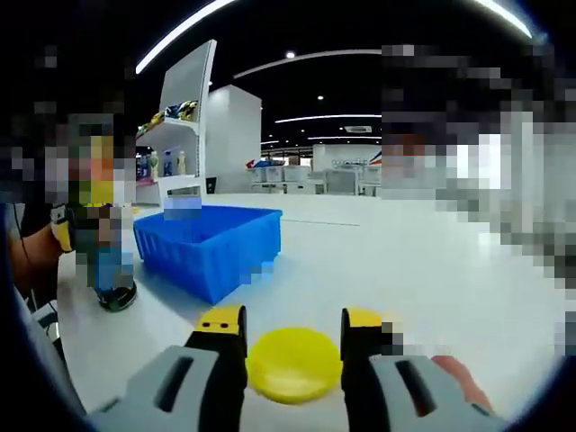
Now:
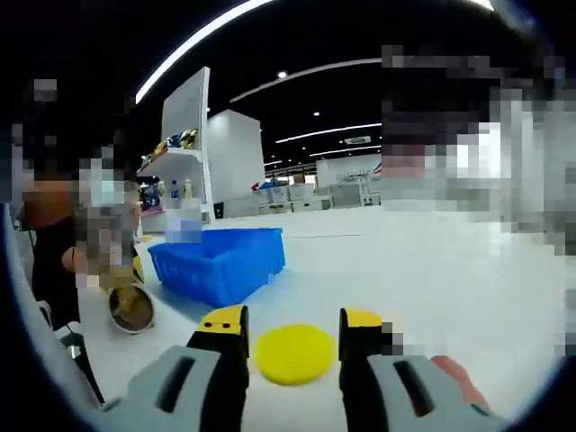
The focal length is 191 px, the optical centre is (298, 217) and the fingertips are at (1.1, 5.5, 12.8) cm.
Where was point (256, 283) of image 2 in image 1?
[249, 270]
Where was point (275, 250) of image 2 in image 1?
[272, 235]
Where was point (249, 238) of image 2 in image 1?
[245, 220]
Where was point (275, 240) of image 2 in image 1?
[273, 224]
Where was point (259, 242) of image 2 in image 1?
[256, 225]
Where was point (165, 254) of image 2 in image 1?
[148, 230]
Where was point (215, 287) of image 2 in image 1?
[203, 273]
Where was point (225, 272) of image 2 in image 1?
[216, 257]
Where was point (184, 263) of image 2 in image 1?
[170, 243]
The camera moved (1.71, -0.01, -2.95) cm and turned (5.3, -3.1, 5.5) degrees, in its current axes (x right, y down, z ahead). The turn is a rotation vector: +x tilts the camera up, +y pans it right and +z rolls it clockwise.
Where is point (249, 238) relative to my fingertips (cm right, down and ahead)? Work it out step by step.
In image 1: (245, 220)
Lens distortion: small
Corrected for the turn = (245, 220) rotated by (-5.3, 3.1, -5.5) degrees = (257, 242)
Parallax in x = 257 - 249 = 8 px, too small to triangulate
Estimated depth ≈ 36.0 cm
Right of the camera ≈ -9.5 cm
Down from the camera ≈ 4.1 cm
From the fingertips = (right, down, depth) - fingertips = (-9.5, 4.1, 36.0) - (1.1, 5.5, 12.8) = (-10.6, -1.4, 23.2) cm
Between the fingers? no
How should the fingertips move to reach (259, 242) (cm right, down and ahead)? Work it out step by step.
In image 1: (256, 225)
Lens distortion: small
Corrected for the turn = (256, 225) rotated by (-5.3, 3.1, -5.5) degrees = (268, 246)
Parallax in x = 268 - 259 = 9 px, too small to triangulate
Estimated depth ≈ 27.0 cm
Right of the camera = (x - centre x) * depth / focal length = (259 - 298) * 27.0 / 191 = -5.5 cm
Down from the camera = (y - centre y) * depth / focal length = (242 - 217) * 27.0 / 191 = 3.5 cm
From the fingertips = (right, down, depth) - fingertips = (-5.5, 3.5, 27.0) - (1.1, 5.5, 12.8) = (-6.6, -2.0, 14.2) cm
Between the fingers? no
